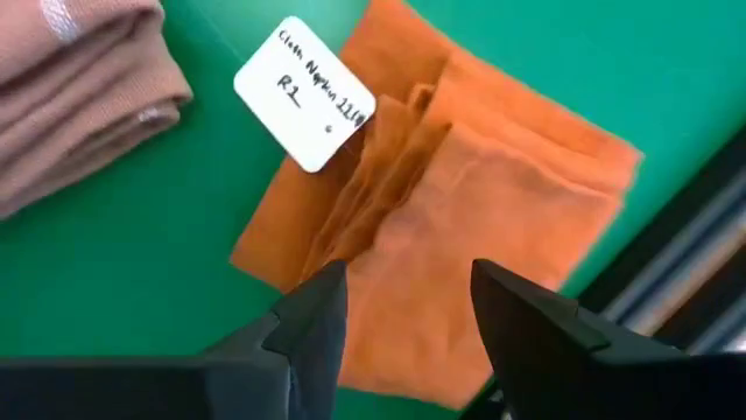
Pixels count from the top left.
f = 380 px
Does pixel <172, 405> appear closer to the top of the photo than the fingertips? no
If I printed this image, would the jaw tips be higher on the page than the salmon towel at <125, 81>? no
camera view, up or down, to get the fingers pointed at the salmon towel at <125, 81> up
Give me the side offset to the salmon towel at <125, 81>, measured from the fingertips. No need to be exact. left: 102 millimetres
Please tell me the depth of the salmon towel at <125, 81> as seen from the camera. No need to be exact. 133 millimetres
